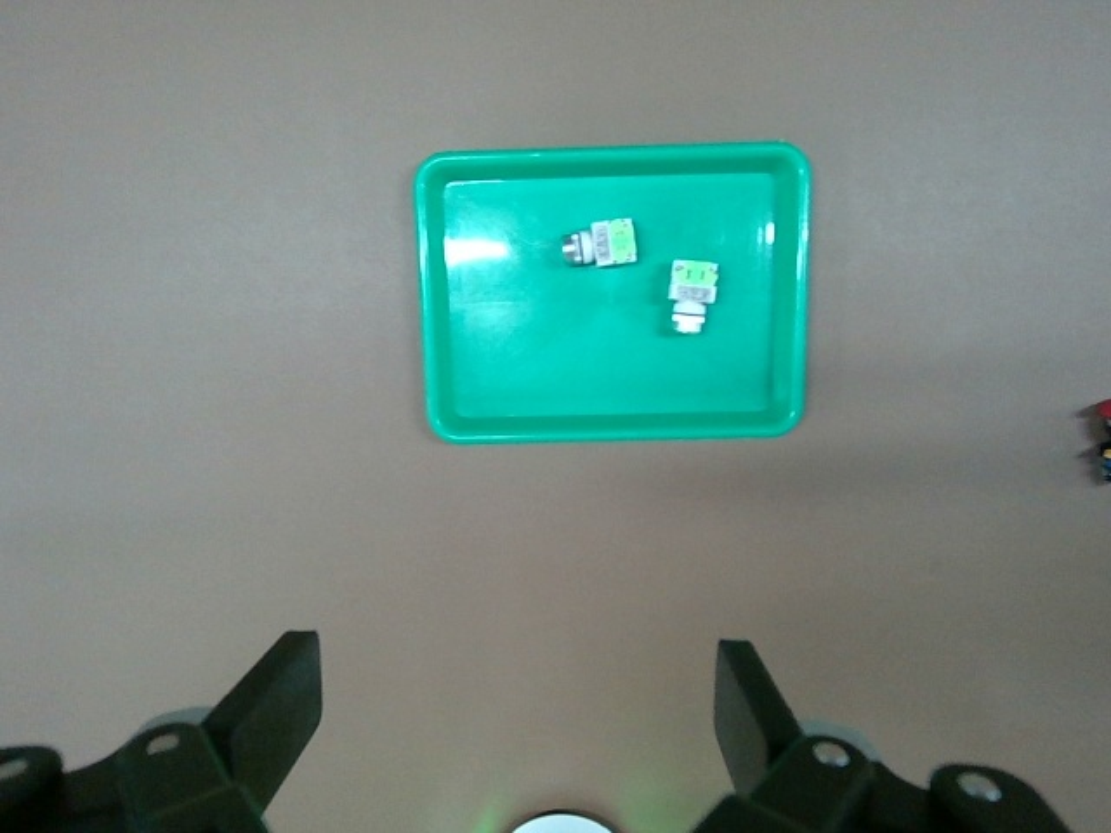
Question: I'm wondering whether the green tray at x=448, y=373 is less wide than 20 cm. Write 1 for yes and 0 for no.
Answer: 0

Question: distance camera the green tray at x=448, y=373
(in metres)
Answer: approx. 0.619 m

